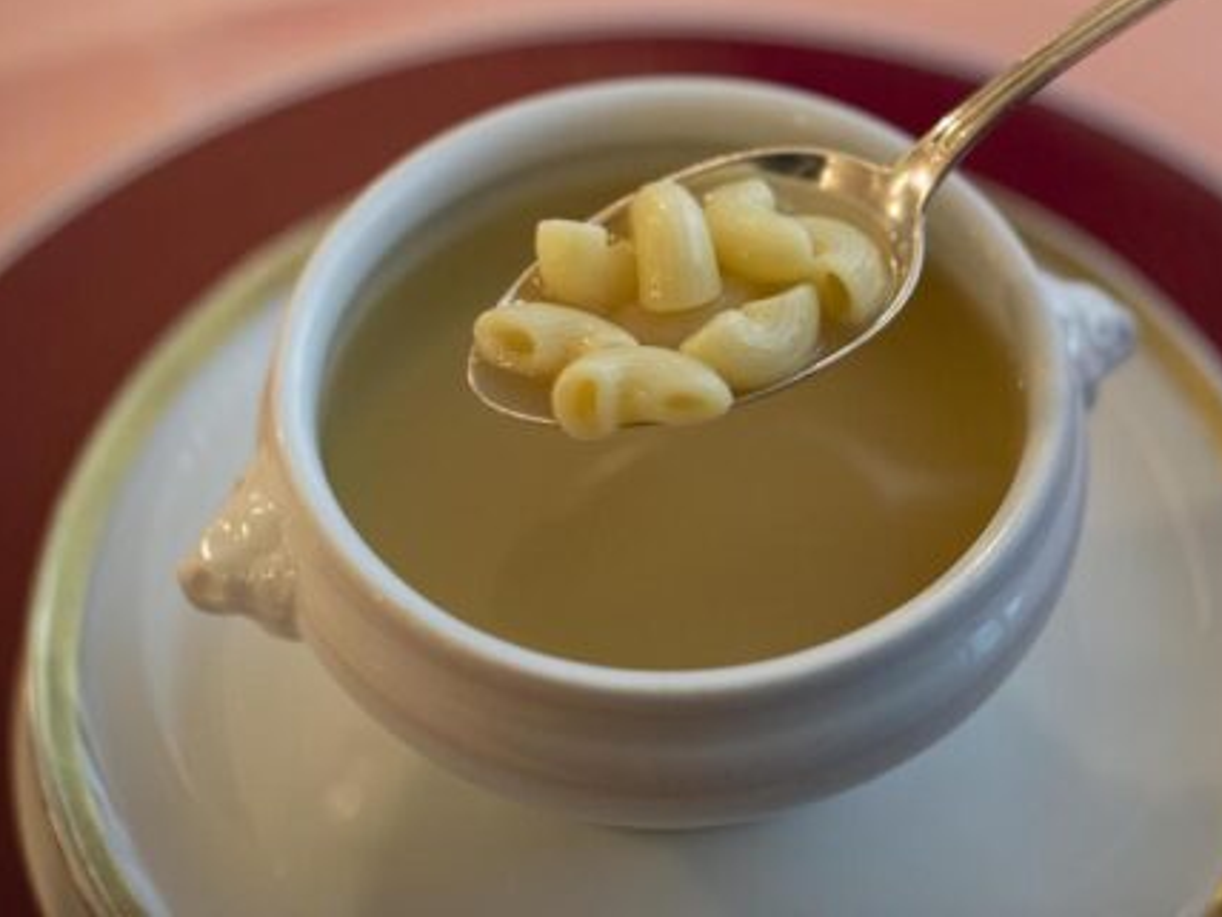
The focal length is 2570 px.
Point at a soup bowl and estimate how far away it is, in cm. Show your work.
Position in the image: (601, 704)
Endpoints: (181, 567), (1080, 489)
Apparent size = √((1080 − 181)² + (567 − 489)²) = 902 px
True size ≈ 12.0 cm
Depth = focal length × true size / apparent size = 2570 × 12.0 / 902 = 34.2 cm
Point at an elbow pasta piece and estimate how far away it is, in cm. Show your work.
Position in the image: (635, 389)
Endpoints: (555, 395), (729, 387)
Apparent size = √((729 − 555)² + (395 − 387)²) = 174 px
True size ≈ 2.6 cm
Depth = focal length × true size / apparent size = 2570 × 2.6 / 174 = 38.4 cm
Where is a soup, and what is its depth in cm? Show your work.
Position in the image: (663, 495)
Endpoints: (321, 432), (1000, 495)
Apparent size = √((1000 − 321)² + (495 − 432)²) = 682 px
True size ≈ 10.6 cm
Depth = focal length × true size / apparent size = 2570 × 10.6 / 682 = 39.9 cm
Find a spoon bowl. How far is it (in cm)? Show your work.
Position in the image: (806, 192)
Endpoints: (469, 369), (909, 192)
Apparent size = √((909 − 469)² + (369 − 192)²) = 474 px
True size ≈ 7.5 cm
Depth = focal length × true size / apparent size = 2570 × 7.5 / 474 = 40.7 cm
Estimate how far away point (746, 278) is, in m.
0.404
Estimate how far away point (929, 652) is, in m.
0.338
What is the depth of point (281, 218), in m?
0.433
